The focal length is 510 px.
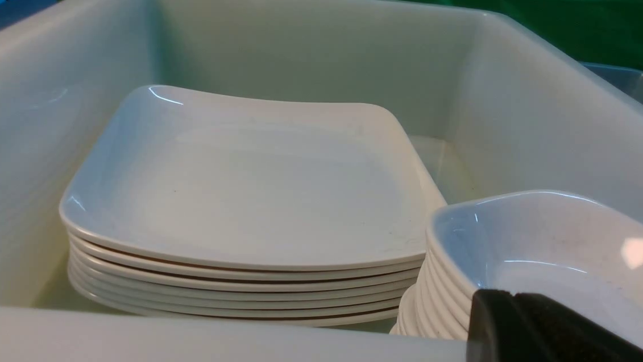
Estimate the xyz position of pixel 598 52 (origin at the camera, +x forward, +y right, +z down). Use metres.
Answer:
(0.667, 0.356, -0.166)

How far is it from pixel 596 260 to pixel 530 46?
24.4cm

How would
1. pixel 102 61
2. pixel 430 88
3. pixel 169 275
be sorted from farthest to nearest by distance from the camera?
pixel 430 88
pixel 102 61
pixel 169 275

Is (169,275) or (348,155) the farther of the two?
(348,155)

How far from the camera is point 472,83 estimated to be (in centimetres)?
52.2

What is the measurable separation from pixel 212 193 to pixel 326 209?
7.6 cm

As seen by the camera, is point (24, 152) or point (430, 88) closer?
point (24, 152)

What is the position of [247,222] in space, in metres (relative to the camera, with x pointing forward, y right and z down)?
(0.314, -0.045, 0.025)

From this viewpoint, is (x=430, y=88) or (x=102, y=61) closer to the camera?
(x=102, y=61)

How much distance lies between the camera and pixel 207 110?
42.9cm

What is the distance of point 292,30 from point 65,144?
273 mm

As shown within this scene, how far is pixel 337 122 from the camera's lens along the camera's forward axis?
44.2cm

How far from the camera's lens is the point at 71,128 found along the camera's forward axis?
345 millimetres

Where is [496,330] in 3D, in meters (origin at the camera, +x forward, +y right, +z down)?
(0.093, 0.032, 0.027)

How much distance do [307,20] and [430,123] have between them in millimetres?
174

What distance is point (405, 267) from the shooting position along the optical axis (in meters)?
0.298

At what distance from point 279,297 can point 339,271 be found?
0.037 m

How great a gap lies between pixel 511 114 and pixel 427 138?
0.503 feet

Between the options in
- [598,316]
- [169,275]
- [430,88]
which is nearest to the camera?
[598,316]

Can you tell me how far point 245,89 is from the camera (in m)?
0.561

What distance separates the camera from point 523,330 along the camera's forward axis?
0.094 meters

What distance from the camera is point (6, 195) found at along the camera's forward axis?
0.275 meters

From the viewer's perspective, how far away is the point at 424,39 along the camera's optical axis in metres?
0.535
